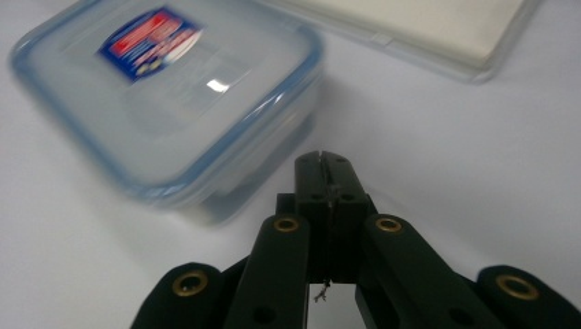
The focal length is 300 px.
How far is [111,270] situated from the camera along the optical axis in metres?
0.129

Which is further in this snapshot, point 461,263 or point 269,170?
point 269,170

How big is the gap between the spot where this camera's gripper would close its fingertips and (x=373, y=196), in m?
0.032

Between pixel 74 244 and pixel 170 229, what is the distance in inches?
1.84

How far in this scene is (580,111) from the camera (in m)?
0.132

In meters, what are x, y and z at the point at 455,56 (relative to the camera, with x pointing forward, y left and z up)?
(0.155, -0.087, 0.056)

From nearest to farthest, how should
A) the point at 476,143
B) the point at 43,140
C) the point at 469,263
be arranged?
the point at 469,263
the point at 476,143
the point at 43,140

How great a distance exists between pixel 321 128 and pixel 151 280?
0.102 m

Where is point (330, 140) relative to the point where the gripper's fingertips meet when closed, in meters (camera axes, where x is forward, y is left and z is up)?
(0.032, -0.011, 0.018)

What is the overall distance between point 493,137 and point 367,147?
0.182ft

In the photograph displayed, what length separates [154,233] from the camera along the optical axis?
13.4 centimetres

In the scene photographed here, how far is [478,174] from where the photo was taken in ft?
0.412

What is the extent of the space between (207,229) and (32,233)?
0.089 m

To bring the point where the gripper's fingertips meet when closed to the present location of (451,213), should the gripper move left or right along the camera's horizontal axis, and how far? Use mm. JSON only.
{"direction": "right", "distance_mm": 57}

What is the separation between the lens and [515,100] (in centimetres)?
13.9

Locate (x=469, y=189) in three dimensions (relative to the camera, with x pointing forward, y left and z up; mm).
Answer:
(123, -75, -11)

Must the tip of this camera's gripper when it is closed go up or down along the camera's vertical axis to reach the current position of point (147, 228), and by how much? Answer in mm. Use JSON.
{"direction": "down", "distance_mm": 23}

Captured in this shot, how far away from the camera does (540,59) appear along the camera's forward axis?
14.7cm

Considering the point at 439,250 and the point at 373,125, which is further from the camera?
the point at 373,125

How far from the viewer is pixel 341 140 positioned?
0.143 meters

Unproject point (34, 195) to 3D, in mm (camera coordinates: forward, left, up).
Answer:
(153, 132, -16)

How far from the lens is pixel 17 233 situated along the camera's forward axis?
0.144 m

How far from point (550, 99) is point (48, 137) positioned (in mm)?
263

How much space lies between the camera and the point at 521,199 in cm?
11.9

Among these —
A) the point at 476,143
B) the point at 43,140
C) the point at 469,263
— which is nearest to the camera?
the point at 469,263
